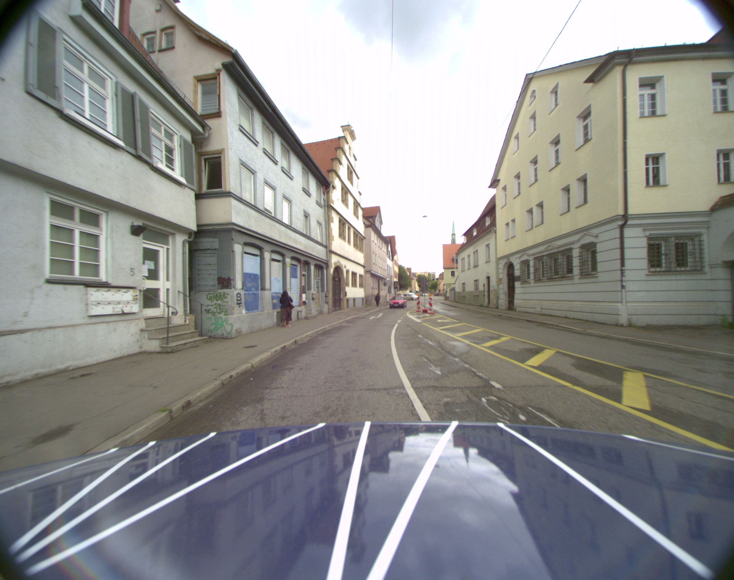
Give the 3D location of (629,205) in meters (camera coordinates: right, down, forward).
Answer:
(10.42, -3.49, 10.28)

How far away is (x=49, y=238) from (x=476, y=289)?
100.0ft

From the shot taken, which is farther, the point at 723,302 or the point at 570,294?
the point at 570,294

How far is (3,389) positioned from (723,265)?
66.9 feet

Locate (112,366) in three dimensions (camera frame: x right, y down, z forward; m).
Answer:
(-5.75, 1.66, 5.80)

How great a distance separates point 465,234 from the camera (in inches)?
1319

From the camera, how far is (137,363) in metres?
6.12

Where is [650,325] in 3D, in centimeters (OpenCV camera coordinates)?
(1131, 131, 1034)

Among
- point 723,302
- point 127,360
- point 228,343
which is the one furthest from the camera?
point 723,302

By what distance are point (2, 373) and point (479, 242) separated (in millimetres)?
30107

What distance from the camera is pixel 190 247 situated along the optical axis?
29.6ft

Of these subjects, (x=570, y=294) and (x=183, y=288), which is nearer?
(x=183, y=288)

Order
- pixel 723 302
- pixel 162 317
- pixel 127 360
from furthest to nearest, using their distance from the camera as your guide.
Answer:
pixel 723 302 > pixel 162 317 > pixel 127 360

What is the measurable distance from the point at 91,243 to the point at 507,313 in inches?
818

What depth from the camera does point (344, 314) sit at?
19514 mm

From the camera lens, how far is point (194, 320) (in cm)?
891

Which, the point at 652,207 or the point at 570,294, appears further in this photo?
the point at 570,294

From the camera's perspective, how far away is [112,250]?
235 inches

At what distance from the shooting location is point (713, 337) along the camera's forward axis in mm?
8643

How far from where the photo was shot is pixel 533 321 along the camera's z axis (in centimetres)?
1372

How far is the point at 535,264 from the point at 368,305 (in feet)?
59.5

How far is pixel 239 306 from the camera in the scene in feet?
30.0

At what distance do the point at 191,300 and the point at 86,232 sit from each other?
12.7 ft
